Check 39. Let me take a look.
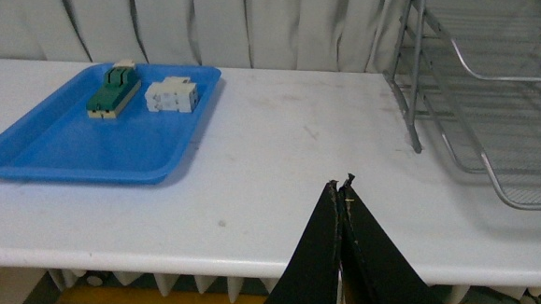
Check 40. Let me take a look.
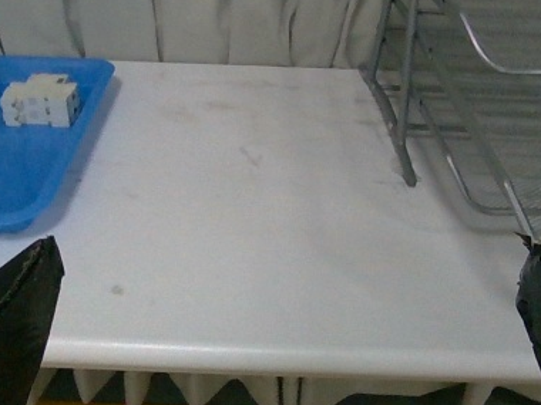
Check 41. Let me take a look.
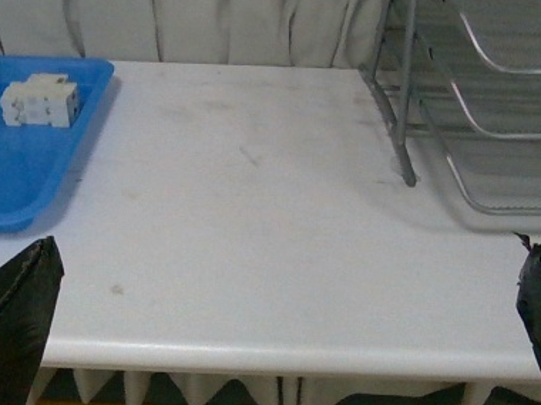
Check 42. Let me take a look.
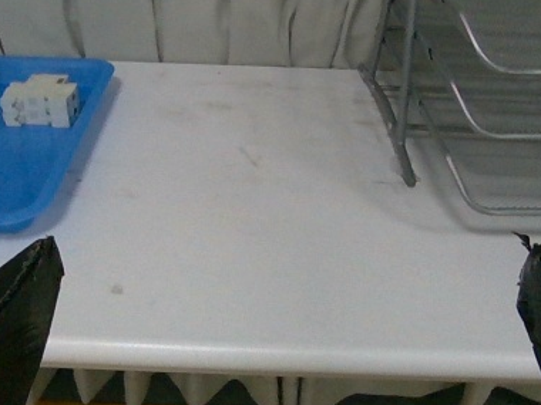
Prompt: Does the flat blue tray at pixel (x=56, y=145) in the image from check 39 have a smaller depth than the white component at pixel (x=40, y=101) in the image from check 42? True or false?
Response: true

